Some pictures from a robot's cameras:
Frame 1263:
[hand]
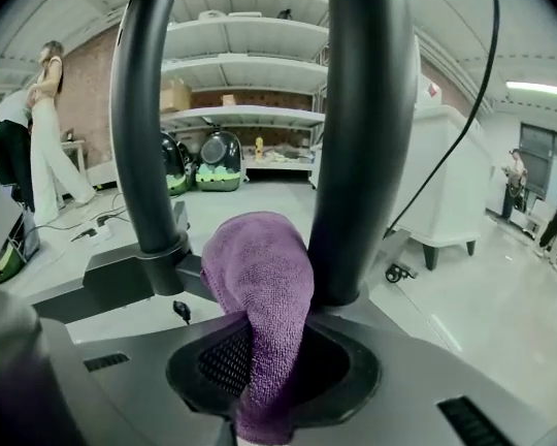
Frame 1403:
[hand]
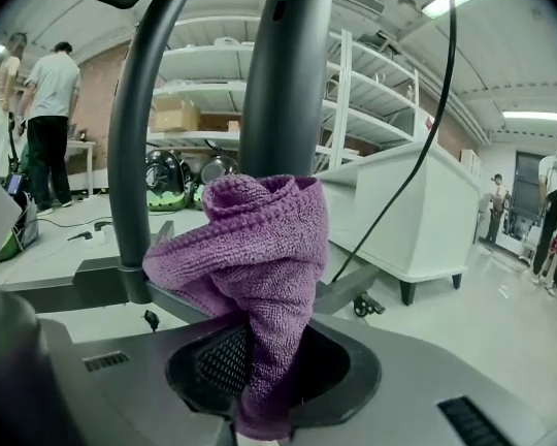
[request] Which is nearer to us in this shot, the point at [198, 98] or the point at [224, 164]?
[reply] point at [224, 164]
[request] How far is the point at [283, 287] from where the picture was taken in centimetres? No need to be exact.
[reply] 8
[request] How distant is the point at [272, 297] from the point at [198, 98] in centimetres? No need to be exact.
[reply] 184
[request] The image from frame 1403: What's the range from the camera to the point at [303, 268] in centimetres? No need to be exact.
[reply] 9
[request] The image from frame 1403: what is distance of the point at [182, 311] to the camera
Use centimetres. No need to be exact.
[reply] 16
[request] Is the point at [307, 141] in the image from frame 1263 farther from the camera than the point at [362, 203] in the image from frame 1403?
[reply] yes
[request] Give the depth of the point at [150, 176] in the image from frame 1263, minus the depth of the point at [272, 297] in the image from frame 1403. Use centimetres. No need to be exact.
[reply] 5
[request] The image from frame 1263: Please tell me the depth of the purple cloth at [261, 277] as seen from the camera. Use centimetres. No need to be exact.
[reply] 9
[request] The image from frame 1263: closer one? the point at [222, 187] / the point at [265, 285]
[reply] point at [265, 285]
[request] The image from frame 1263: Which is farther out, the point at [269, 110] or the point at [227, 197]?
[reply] point at [269, 110]
